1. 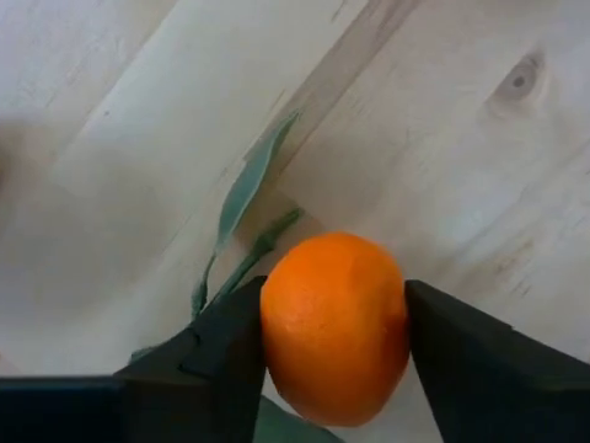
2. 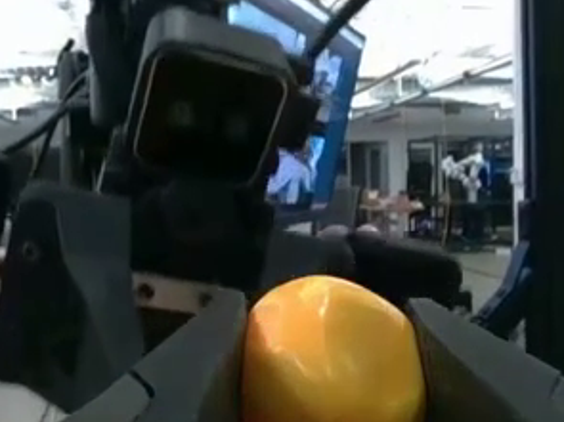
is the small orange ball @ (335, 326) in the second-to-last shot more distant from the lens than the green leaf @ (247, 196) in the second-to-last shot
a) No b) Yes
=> a
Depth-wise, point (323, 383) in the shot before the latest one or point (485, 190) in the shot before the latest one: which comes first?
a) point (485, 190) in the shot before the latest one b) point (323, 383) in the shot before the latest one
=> b
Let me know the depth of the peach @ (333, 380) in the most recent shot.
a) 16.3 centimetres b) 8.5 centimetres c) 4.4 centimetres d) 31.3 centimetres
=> b
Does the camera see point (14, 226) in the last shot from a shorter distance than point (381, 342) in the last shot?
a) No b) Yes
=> a
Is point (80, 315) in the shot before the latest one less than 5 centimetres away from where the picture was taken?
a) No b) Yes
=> a
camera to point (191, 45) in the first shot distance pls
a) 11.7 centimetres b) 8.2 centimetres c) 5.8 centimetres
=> a
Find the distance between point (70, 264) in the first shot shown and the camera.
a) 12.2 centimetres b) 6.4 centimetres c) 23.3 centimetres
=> a
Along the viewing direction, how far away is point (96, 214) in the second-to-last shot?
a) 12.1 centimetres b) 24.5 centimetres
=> a
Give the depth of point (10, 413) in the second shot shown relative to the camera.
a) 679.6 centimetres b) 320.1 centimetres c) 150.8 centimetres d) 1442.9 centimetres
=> b
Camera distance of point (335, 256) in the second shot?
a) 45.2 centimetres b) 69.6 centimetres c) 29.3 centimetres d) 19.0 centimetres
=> d
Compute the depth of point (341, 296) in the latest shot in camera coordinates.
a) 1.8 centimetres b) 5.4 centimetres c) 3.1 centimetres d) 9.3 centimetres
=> d
